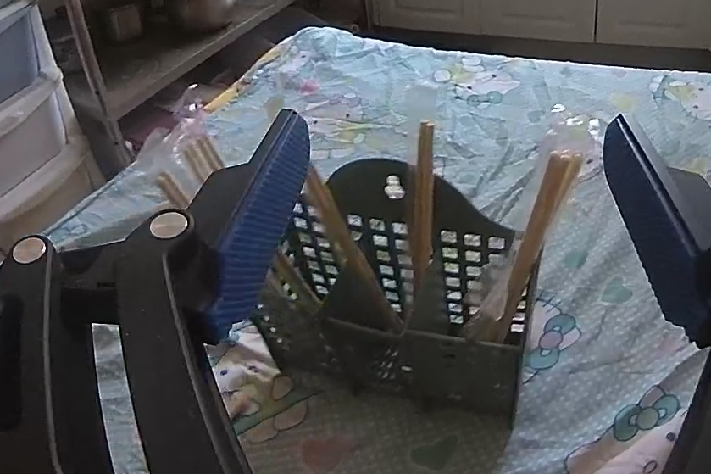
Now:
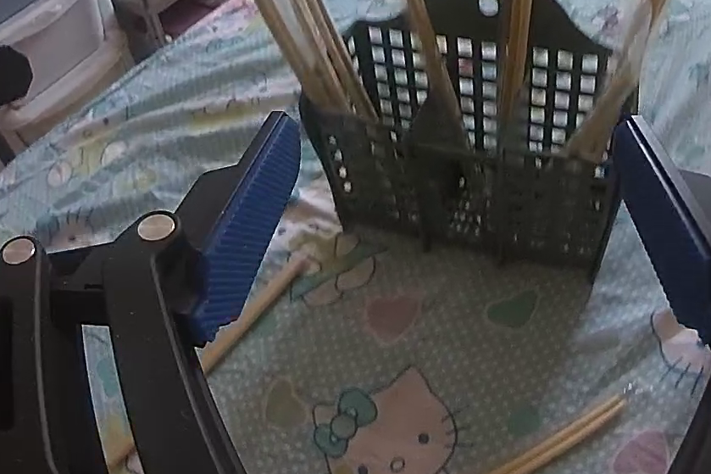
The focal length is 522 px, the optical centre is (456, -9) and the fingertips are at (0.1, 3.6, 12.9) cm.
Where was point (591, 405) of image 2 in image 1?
out of view
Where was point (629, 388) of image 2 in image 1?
out of view
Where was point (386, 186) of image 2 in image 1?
[316, 338]
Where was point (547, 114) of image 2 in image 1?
[461, 281]
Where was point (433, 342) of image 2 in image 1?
out of view
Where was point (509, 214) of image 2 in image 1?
[426, 374]
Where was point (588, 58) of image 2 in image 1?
[494, 239]
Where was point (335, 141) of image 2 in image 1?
[263, 308]
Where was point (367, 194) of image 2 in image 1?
[298, 345]
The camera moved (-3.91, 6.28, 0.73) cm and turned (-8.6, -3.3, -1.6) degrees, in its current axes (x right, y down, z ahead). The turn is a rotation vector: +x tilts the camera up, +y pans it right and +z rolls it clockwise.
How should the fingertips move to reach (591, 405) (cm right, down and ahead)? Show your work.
In image 1: out of view, so can't triangulate
Depth ≈ 19.7 cm
Right of the camera ≈ 6.9 cm
Down from the camera ≈ 21.2 cm
Offset = (right, down, depth) − fingertips = (6.9, 21.2, 19.7) − (0.1, 3.6, 12.9) = (6.8, 17.6, 6.8) cm
Would the fingertips close on that exact spot? no
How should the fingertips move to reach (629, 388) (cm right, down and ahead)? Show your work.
In image 1: out of view, so can't triangulate
Depth ≈ 20.2 cm
Right of the camera ≈ 9.1 cm
Down from the camera ≈ 20.7 cm
Offset = (right, down, depth) − fingertips = (9.1, 20.7, 20.2) − (0.1, 3.6, 12.9) = (9.0, 17.1, 7.3) cm
Would the fingertips close on that exact spot? no
